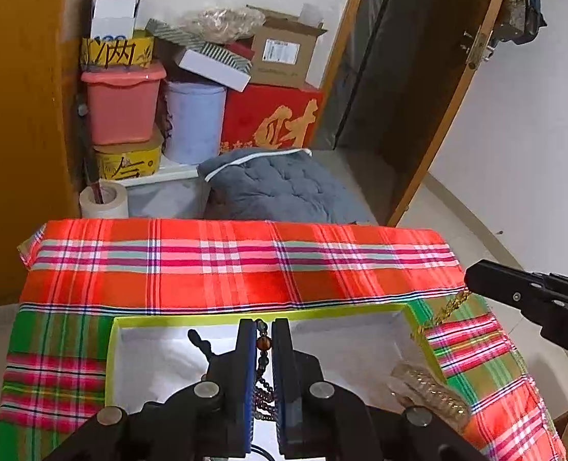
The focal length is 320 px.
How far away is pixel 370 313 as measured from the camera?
0.964ft

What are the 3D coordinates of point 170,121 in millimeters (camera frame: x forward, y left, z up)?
(857, 334, 328)

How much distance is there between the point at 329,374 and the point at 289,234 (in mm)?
179

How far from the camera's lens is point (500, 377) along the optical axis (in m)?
0.290

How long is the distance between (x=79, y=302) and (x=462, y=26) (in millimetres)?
1434

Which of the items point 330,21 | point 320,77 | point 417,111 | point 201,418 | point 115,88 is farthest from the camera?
point 417,111

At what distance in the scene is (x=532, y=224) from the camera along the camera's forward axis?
133.1 centimetres

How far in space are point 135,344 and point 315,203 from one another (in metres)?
0.639

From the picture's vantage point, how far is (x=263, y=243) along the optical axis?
357 millimetres

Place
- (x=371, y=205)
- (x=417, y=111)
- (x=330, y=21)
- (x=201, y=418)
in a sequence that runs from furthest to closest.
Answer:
(x=417, y=111), (x=371, y=205), (x=330, y=21), (x=201, y=418)

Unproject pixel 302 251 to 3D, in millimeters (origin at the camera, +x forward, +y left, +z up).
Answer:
(367, -22, -25)

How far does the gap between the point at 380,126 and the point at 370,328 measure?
1896 mm

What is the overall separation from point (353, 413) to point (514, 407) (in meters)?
0.372

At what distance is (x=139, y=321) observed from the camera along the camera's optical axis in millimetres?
217

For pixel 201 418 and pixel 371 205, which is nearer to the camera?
pixel 201 418

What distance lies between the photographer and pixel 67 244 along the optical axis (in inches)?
10.97

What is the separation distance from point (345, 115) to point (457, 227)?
0.938 metres

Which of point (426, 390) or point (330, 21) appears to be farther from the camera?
point (330, 21)

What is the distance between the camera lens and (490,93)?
55.65 inches

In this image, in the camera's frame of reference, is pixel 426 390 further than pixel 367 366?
No

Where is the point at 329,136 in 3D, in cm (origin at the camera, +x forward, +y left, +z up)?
(184.6, -27.7, 56.9)

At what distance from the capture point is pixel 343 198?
34.80 inches

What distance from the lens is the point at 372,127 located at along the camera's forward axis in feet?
6.281
